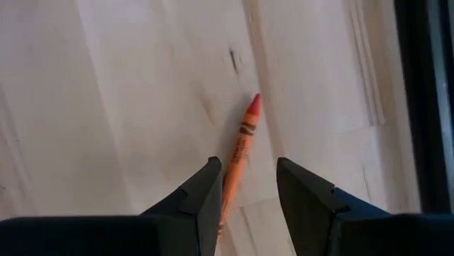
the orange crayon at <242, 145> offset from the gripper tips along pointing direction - 0.9in
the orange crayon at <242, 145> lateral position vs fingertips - 0.2in left
